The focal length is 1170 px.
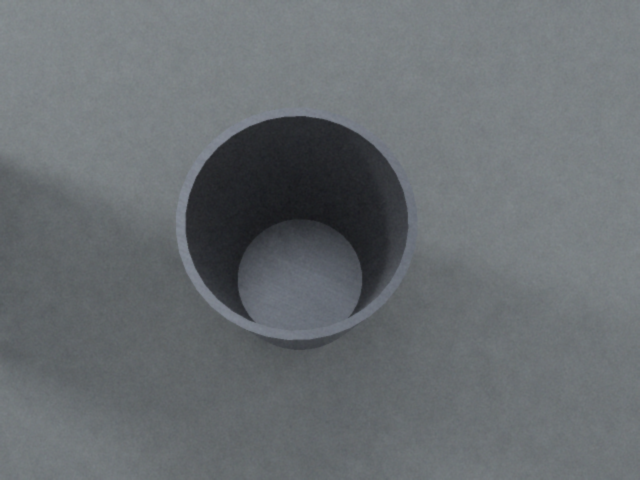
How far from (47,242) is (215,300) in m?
0.121

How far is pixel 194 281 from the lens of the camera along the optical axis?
368mm

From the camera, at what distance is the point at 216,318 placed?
0.452 meters

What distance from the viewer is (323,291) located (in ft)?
1.480

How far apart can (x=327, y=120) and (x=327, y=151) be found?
2.1 cm

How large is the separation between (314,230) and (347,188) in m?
0.042

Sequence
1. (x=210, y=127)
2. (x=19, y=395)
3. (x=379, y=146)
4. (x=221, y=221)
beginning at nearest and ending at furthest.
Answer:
(x=379, y=146), (x=221, y=221), (x=19, y=395), (x=210, y=127)

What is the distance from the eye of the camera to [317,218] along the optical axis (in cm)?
45.6

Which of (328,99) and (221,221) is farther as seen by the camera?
(328,99)

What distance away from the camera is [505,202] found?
465 millimetres

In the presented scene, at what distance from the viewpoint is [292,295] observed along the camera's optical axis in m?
0.451

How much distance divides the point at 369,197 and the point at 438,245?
0.196ft

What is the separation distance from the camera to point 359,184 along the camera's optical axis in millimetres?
411

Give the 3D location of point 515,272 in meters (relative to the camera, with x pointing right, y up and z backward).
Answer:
(0.077, -0.013, -0.457)

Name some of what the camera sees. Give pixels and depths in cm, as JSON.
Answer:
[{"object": "cup", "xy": [296, 225], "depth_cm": 45.8}]

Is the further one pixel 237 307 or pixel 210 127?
pixel 210 127

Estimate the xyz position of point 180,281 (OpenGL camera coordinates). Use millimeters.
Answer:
(-55, -16, -456)

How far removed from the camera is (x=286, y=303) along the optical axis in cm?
45.0
